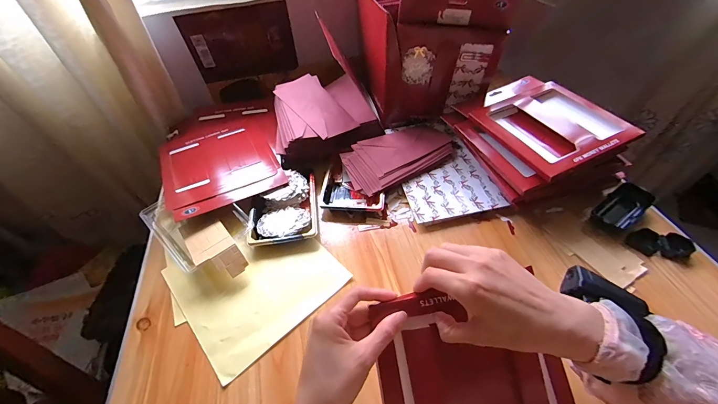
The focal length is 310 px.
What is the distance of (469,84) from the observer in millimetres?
608

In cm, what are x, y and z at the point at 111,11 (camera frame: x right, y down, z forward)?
(-43.0, -33.0, 54.0)

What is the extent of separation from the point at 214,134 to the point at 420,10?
475mm

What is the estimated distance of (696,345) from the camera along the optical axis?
26.6cm

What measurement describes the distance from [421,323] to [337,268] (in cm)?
19.2

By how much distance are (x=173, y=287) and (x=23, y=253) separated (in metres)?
0.865

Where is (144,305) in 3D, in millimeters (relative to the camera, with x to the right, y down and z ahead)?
(-316, 153, 458)

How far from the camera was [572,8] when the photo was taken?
39.36 inches

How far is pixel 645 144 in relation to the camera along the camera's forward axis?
1272mm

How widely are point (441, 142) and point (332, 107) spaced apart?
0.771ft

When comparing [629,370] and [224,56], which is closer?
[629,370]

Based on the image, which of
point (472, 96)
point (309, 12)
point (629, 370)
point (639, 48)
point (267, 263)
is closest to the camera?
point (629, 370)

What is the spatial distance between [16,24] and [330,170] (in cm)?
61.5

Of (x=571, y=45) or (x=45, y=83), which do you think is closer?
(x=45, y=83)

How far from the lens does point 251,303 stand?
45.1 cm

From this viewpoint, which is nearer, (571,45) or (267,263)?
(267,263)

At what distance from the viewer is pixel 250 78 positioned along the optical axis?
2.582 feet

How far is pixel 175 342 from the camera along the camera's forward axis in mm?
424

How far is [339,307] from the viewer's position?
0.300 meters

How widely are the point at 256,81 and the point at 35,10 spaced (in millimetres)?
391

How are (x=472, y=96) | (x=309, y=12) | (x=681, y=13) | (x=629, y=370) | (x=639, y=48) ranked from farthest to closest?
(x=639, y=48), (x=681, y=13), (x=309, y=12), (x=472, y=96), (x=629, y=370)

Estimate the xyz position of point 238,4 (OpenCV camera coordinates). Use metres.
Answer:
(-0.258, -0.421, 0.664)

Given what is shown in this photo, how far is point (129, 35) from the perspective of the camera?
22.72 inches
